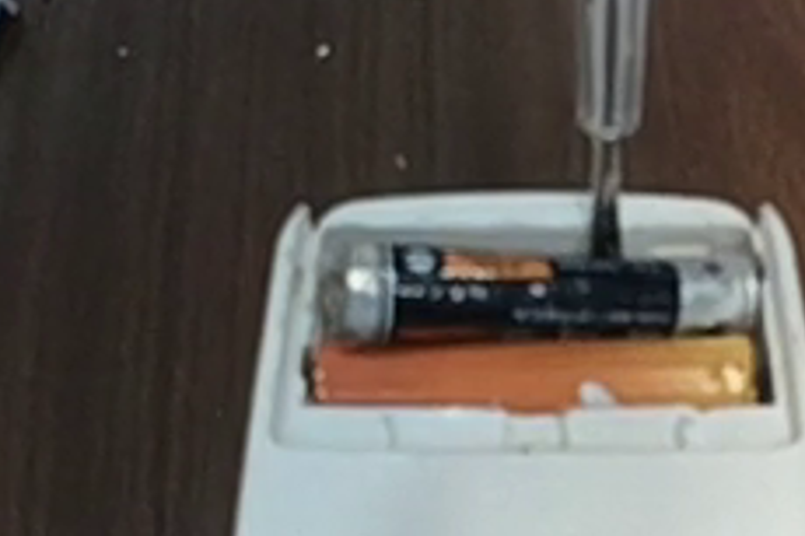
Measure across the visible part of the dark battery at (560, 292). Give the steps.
Physical size: about 4.4 cm
Opposite edges: (323, 292), (757, 292)
Apparent size = 757 - 323 = 434 px
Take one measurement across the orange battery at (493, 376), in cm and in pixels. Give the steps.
Physical size: about 4.3 cm
Opposite edges: (312, 380), (757, 372)
Apparent size = sqrt((757 - 312)^2 + (380 - 372)^2) = 445 px
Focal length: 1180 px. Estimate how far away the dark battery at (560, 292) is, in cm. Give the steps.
Distance from the camera = focal length * physical size / apparent size = 1180 * 4.4 / 434 = 12.0 cm
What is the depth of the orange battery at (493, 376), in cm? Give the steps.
Distance from the camera = focal length * physical size / apparent size = 1180 * 4.3 / 445 = 11.4 cm
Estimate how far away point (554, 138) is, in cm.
17.8
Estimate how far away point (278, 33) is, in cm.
20.4
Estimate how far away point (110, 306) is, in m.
0.178
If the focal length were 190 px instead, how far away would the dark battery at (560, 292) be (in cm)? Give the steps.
Distance from the camera = focal length * physical size / apparent size = 190 * 4.4 / 434 = 1.9 cm
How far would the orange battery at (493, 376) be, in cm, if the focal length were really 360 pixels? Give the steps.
Distance from the camera = focal length * physical size / apparent size = 360 * 4.3 / 445 = 3.5 cm
